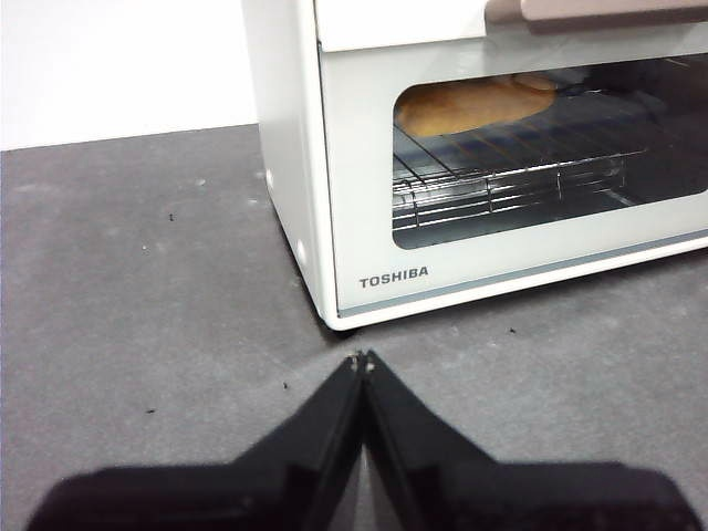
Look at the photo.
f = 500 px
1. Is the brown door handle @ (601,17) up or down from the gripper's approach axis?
up
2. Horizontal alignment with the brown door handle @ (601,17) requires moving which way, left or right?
right
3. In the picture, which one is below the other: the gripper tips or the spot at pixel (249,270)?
the gripper tips
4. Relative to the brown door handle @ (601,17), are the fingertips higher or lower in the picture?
lower
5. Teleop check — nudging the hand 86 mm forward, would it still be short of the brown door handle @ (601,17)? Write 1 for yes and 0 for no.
1
